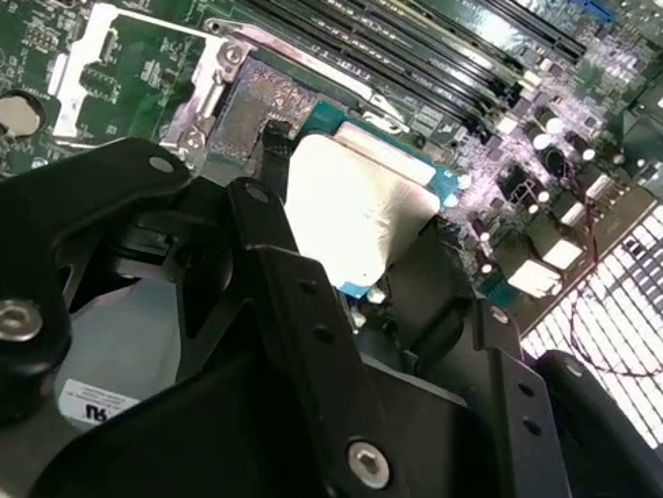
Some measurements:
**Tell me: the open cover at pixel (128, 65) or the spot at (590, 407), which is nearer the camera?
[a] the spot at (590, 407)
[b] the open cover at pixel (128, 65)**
a

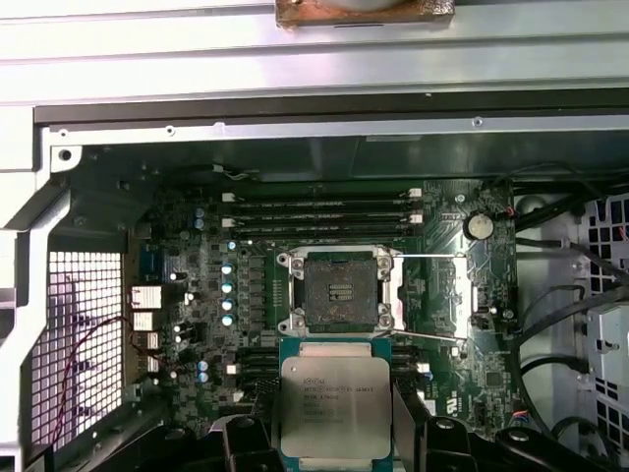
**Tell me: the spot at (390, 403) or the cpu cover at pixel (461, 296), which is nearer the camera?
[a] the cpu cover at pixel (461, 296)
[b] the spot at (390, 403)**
b

